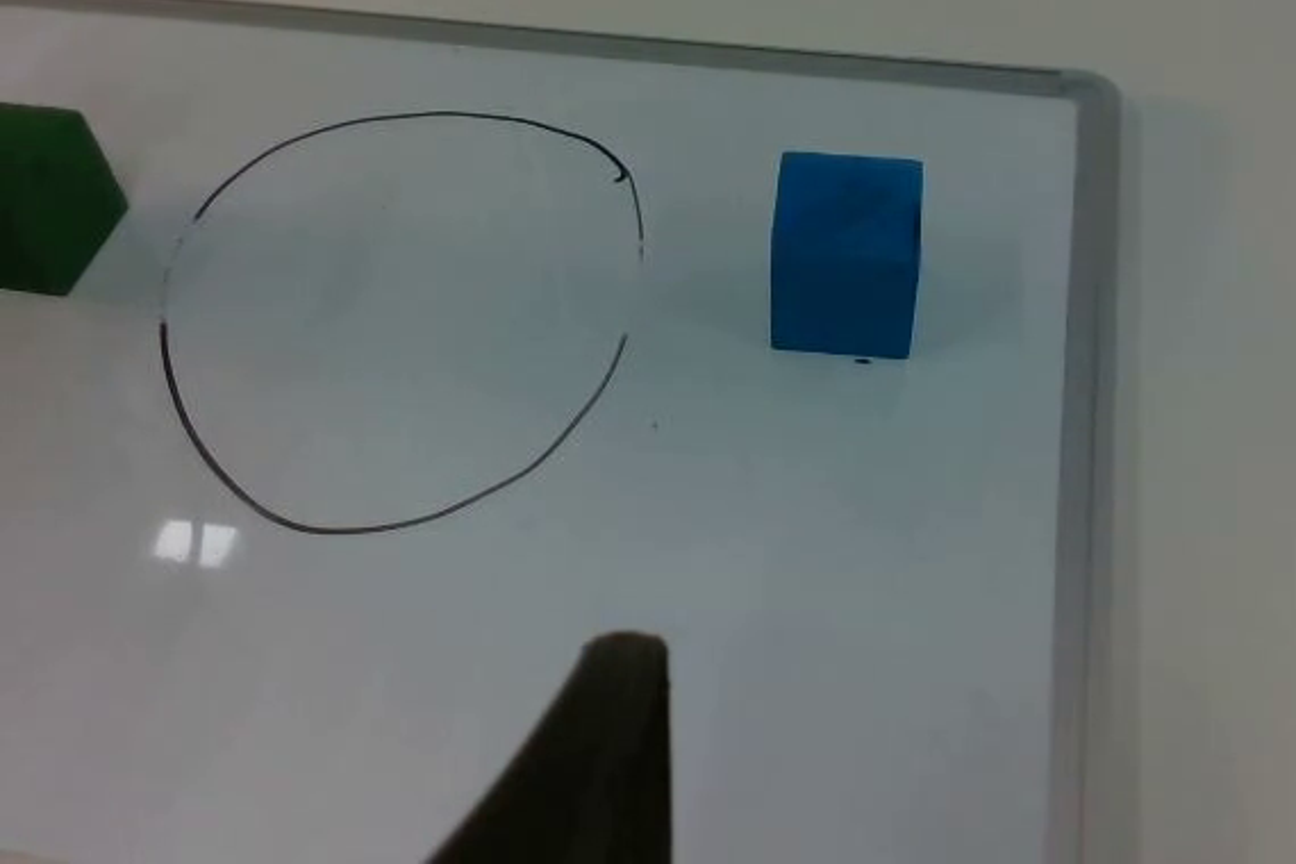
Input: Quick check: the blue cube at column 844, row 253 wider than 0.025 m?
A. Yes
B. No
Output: A. Yes
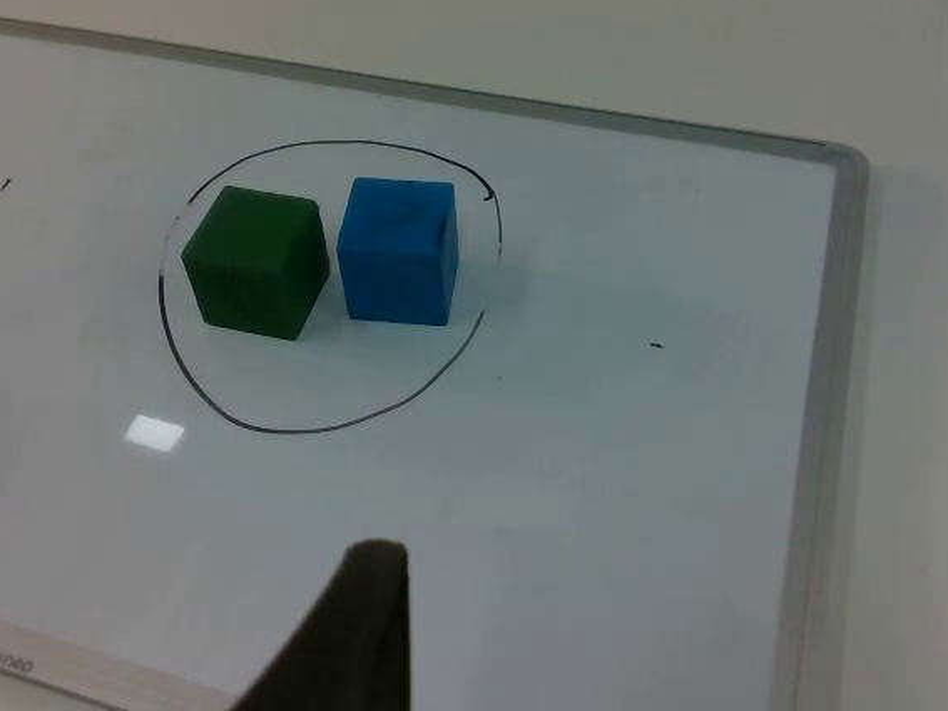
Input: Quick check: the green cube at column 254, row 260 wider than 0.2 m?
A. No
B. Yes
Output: A. No
